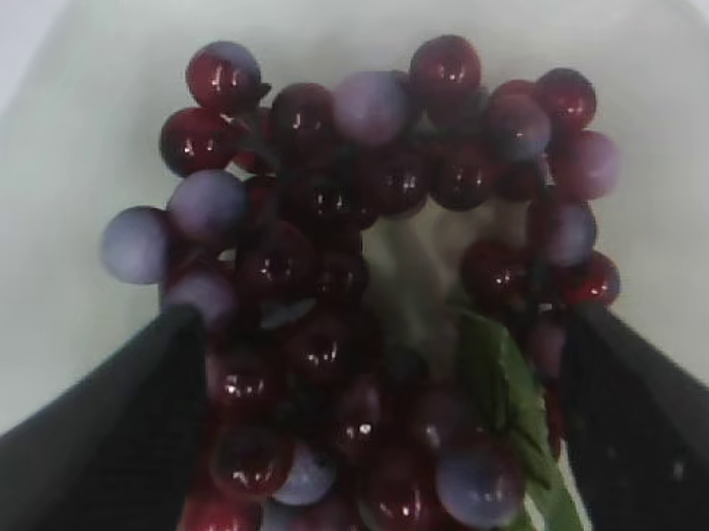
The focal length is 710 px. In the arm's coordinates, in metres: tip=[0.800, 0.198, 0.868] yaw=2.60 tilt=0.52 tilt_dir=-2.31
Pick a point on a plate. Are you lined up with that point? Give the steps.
Plate: pixel (37, 202)
Where the gripper would land: (360, 328)
Error right in the image: about -0.091 m
Error up in the image: about 0.031 m
Image right, in the arm's axes = (cos(yaw), sin(yaw)) = (cos(2.60), sin(2.60)) = (-0.857, 0.516)
Image up, in the arm's axes = (-sin(yaw), cos(yaw)) = (-0.516, -0.857)
Move = error right * image right + error up * image up = -0.091 * (-0.857, 0.516) + 0.031 * (-0.516, -0.857) = (0.062, -0.074) m
Goal = tip + move = (0.800, 0.198) + (0.062, -0.074) = (0.862, 0.124) m
Distance to move = sqrt(0.062^2 + (-0.074)^2) = 0.097 m
Lined up (within 0.02 m)? 0.097 >= 0.02, so no
